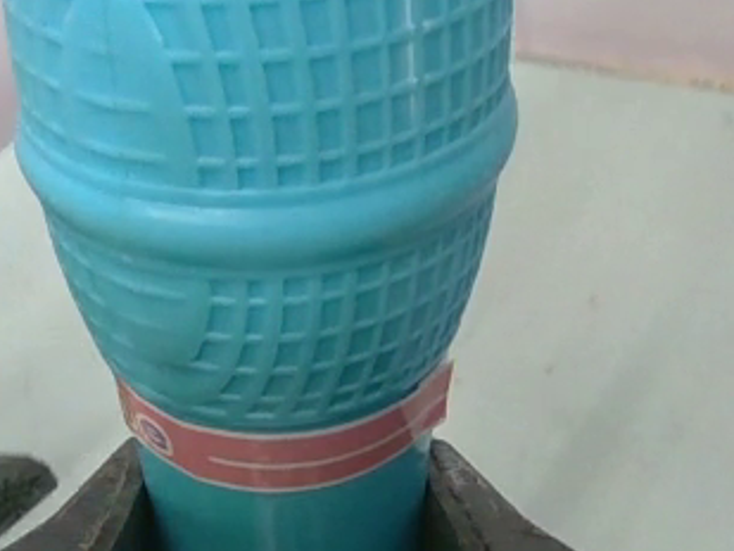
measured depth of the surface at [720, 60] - 68.5 cm
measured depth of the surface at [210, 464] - 10.0 cm
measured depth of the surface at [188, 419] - 9.7 cm
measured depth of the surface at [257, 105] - 7.5 cm
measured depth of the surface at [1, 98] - 89.0 cm
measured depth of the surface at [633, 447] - 48.2 cm
